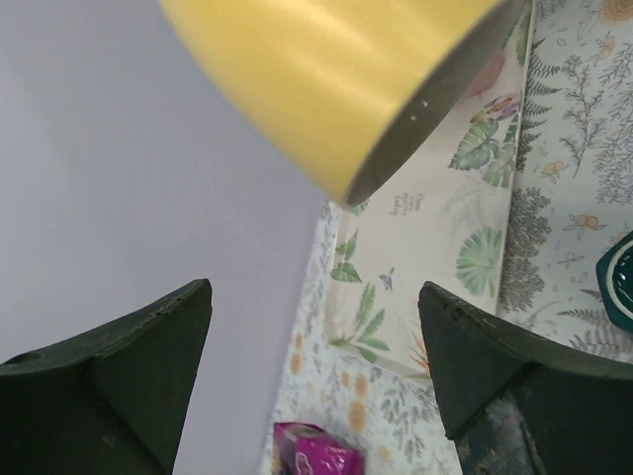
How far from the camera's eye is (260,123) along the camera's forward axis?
121mm

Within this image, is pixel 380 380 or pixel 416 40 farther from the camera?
pixel 380 380

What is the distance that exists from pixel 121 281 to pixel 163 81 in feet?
1.05

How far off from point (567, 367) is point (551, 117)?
374 mm

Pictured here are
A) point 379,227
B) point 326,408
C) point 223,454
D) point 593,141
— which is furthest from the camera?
point 223,454

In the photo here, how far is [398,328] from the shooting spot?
0.48m

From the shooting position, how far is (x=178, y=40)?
1.986 feet

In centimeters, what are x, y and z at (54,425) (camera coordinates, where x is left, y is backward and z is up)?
(4.2, -6.2, -3.0)

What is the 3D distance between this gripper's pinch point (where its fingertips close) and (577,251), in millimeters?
279

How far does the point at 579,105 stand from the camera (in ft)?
1.13

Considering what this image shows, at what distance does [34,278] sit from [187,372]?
561 mm

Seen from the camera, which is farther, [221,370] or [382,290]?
[221,370]

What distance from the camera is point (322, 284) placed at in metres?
0.68

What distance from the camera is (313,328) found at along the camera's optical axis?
675 millimetres

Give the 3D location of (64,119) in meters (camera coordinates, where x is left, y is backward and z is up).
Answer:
(0.361, -0.545, 0.174)

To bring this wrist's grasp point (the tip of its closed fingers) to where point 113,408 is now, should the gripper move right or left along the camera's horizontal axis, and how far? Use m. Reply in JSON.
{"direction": "left", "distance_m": 0.040}

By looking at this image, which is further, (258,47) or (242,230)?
(242,230)

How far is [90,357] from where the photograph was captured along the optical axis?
0.245 feet

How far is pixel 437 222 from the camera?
457 mm

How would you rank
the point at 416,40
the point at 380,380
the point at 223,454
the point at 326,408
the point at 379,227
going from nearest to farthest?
the point at 416,40
the point at 380,380
the point at 379,227
the point at 326,408
the point at 223,454

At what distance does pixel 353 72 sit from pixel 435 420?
0.41 metres

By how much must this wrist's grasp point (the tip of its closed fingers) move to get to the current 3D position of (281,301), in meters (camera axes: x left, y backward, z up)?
(0.067, -0.586, -0.095)

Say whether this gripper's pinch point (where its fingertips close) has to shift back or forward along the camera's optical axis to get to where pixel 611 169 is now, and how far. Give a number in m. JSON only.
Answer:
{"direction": "forward", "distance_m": 0.161}

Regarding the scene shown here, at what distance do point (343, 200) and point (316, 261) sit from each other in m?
0.59

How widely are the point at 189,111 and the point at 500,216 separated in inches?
19.49

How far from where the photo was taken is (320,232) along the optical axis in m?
0.72

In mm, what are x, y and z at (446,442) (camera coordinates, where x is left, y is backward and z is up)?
(-132, -393, -207)
